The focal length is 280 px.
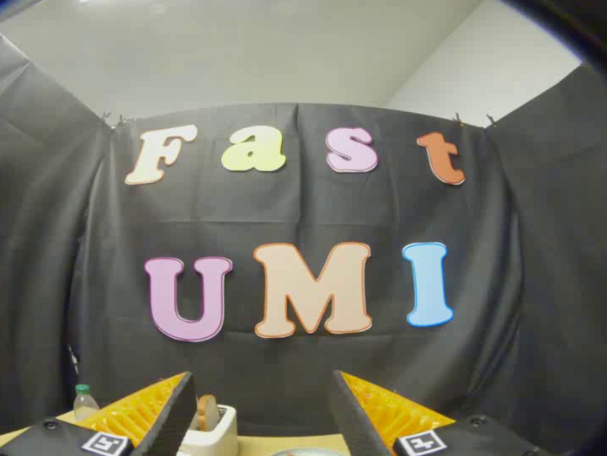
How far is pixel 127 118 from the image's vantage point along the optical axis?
3.879 feet

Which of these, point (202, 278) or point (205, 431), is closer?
point (205, 431)

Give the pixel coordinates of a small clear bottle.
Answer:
(84, 401)

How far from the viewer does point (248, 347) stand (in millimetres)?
741

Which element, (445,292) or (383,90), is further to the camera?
(383,90)

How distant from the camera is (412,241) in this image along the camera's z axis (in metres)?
0.899

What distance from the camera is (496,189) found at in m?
0.981

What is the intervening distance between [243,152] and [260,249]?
463 mm

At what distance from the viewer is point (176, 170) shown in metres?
0.980

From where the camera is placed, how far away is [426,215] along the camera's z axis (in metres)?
0.940

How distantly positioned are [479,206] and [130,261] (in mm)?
1359

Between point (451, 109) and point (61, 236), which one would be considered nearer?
point (61, 236)

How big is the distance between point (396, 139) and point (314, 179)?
0.438 m

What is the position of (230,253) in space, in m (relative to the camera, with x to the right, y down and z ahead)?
(-0.233, 0.090, 0.857)

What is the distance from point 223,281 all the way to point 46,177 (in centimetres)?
87.3

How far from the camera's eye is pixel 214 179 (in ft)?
3.165

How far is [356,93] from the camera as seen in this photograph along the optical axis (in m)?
2.510

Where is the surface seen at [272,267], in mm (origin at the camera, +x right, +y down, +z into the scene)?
(-96, 140, 841)
